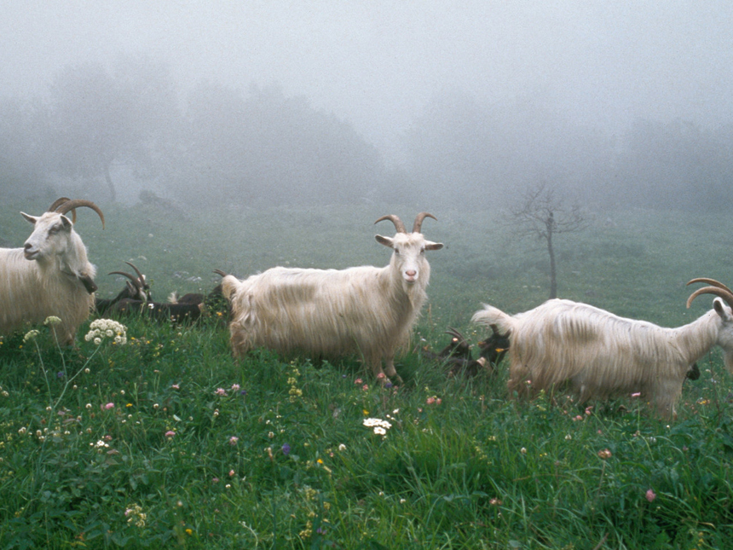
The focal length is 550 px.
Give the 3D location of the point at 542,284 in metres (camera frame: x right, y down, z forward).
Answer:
(2.91, 0.16, 9.05)

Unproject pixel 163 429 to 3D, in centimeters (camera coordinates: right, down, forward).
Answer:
(-130, 98, 346)

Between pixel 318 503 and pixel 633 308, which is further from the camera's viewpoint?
pixel 633 308

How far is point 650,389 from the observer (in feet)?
16.4

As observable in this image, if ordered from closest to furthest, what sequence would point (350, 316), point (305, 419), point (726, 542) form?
point (726, 542), point (305, 419), point (350, 316)

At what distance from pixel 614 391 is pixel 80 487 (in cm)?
433

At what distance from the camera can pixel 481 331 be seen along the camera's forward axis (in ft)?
27.3

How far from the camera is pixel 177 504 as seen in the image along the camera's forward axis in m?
1.72

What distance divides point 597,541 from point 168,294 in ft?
24.7

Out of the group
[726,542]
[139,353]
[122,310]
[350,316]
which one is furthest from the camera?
[122,310]

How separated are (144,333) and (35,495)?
9.23ft

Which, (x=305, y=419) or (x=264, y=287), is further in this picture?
(x=264, y=287)

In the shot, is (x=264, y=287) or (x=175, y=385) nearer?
(x=175, y=385)

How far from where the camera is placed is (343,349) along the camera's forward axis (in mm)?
5560

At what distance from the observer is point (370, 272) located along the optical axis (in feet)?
18.8

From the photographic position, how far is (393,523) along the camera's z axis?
2.35m

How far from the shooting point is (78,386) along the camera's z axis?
4.07 meters

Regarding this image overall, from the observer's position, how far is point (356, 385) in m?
4.43

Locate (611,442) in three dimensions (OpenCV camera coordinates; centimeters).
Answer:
(125, 85, 279)

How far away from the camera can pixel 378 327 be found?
17.9ft

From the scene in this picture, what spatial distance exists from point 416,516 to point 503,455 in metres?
0.55

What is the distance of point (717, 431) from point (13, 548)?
3.24 m

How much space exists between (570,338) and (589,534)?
2933 millimetres
